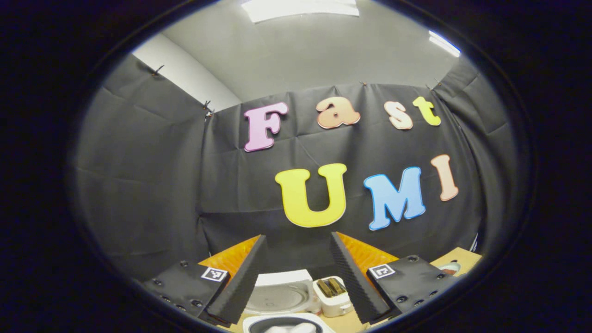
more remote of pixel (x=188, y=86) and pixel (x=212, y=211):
pixel (x=188, y=86)
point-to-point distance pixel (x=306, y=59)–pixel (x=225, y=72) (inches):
48.6
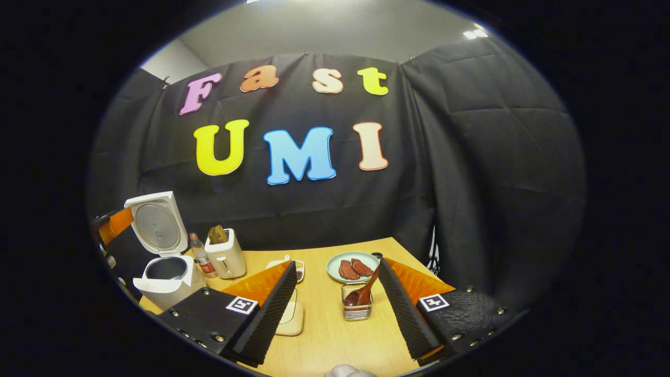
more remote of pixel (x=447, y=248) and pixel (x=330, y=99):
pixel (x=330, y=99)
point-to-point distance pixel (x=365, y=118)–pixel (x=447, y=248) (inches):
36.2
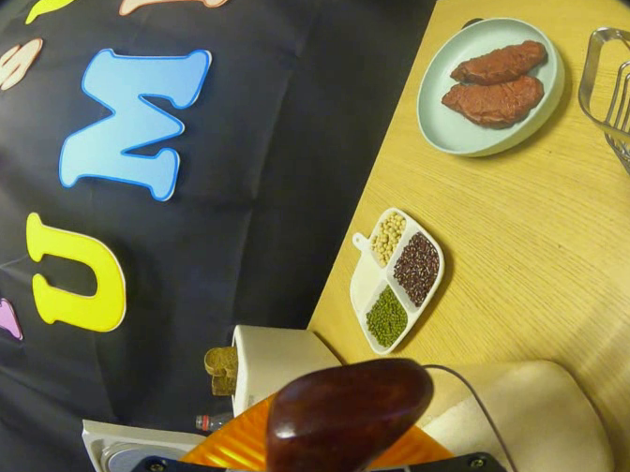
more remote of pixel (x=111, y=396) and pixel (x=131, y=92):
pixel (x=111, y=396)
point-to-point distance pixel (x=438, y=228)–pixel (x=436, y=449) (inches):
10.8
